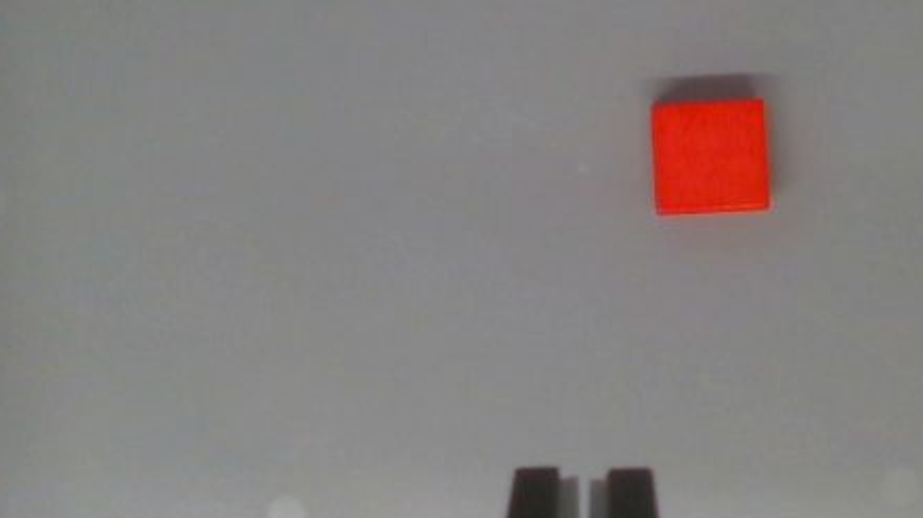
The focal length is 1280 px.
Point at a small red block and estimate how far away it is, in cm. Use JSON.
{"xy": [712, 168], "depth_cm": 49.9}
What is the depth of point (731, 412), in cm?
51.4
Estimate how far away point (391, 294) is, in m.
0.52
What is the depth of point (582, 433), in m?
0.52
